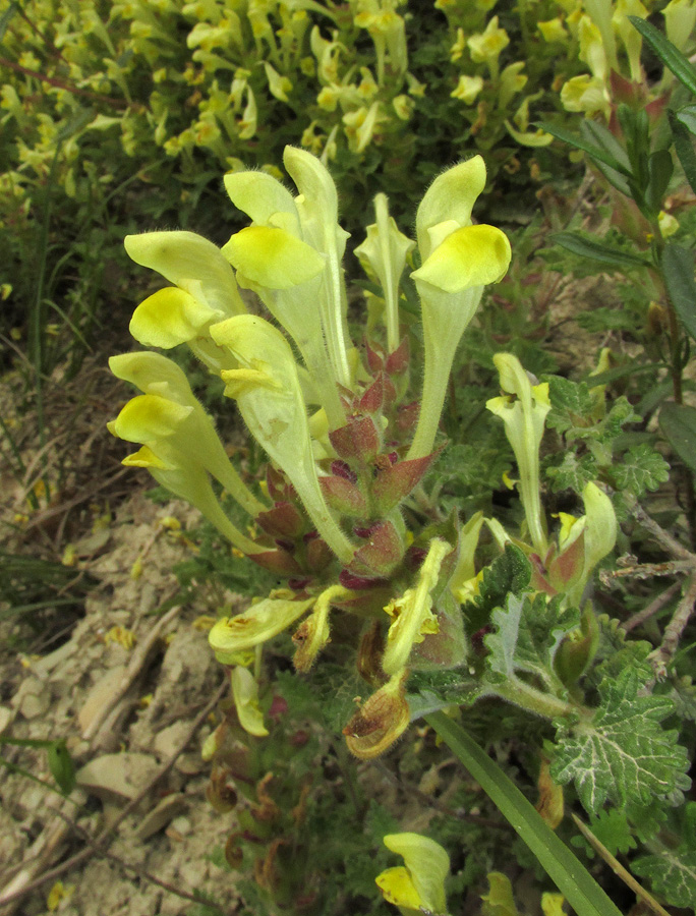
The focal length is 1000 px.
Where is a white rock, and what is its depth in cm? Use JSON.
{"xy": [117, 775], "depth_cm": 19.7}
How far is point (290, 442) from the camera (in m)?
0.100
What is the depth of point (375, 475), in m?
0.102
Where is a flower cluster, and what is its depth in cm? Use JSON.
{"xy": [339, 426], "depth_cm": 11.1}
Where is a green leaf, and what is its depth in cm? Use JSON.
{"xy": [597, 250], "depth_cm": 13.4}
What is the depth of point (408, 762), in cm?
16.5
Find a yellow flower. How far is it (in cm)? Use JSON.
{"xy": [450, 280], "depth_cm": 9.6}
